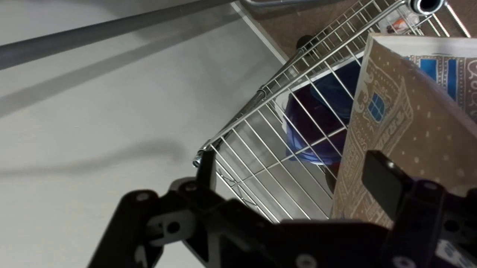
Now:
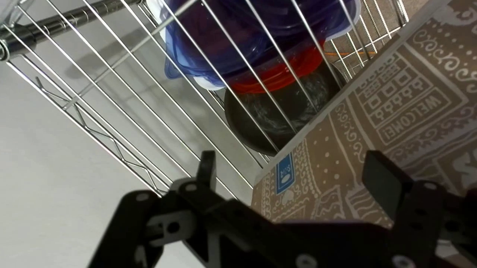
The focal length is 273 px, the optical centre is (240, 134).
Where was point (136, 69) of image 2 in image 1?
[255, 140]
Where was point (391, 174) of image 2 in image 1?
on the gripper
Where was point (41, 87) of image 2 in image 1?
[220, 174]
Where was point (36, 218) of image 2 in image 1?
hidden
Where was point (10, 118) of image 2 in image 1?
hidden
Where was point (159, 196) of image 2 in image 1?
on the gripper
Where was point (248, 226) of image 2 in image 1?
on the gripper
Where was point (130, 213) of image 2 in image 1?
on the gripper
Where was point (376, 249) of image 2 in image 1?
on the gripper
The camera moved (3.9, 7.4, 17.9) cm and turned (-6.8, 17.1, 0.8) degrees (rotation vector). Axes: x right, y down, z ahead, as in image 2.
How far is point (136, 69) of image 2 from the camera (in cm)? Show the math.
Same point in image 1: (255, 140)
Lens distortion: small
Without the rotation = (255, 140) rotated by (6.8, -17.1, -0.8) degrees = (172, 107)
Shift in y = 107 - 69 = 38 px
Pixels from centre = 107 - 134 = -27 px
Depth = (focal length × move down - pixels from centre × move ahead) / shift = (273 × 7.4 - (-27) × 17.9) / 38 = (2020.2 - (-483.3)) / 38 = 2503.5 / 38 = 65.9 cm
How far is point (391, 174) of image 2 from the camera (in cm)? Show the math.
Same point in image 1: it moves with the camera, so can't triangulate
Depth ≈ 13.2 cm
